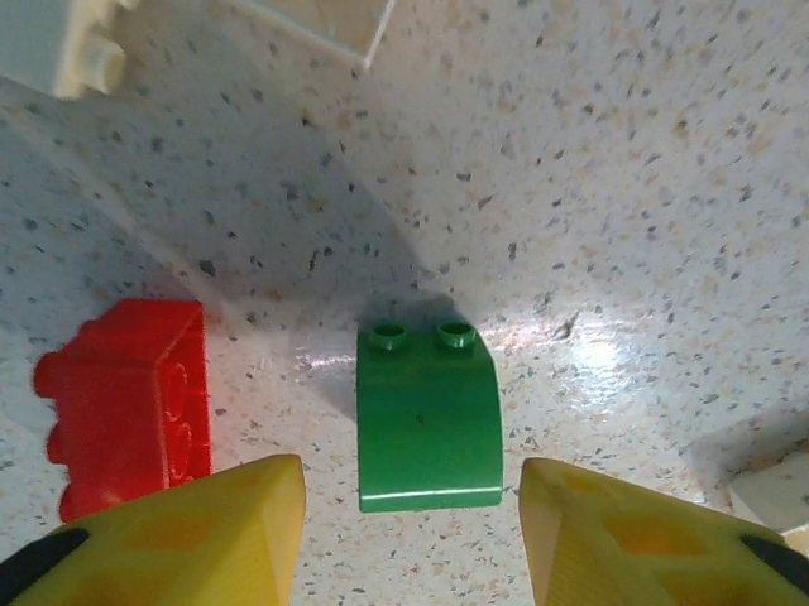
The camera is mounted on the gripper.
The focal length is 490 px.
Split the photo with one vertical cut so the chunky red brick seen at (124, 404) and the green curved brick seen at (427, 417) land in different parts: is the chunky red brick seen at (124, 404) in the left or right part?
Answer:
left
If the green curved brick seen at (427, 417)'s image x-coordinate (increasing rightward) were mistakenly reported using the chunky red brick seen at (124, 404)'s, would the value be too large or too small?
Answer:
too small
